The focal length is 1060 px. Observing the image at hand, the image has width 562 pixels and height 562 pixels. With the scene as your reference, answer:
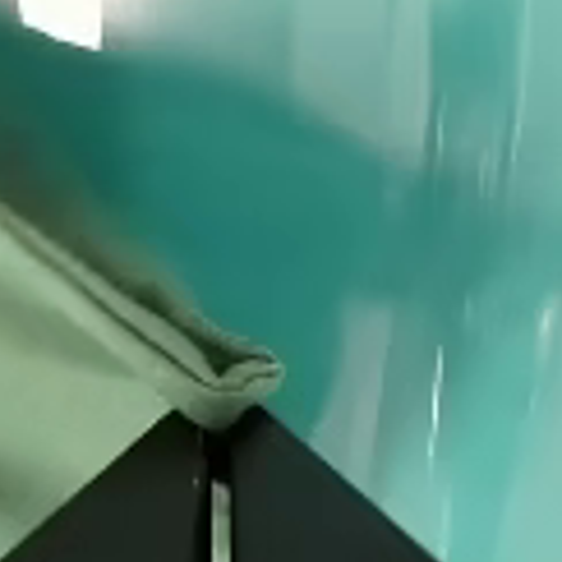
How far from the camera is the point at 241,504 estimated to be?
0.130 metres

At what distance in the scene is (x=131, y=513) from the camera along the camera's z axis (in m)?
0.121

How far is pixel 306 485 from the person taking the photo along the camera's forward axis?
13.0cm

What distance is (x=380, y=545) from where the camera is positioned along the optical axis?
11.4 cm

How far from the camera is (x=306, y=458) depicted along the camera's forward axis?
14.0cm
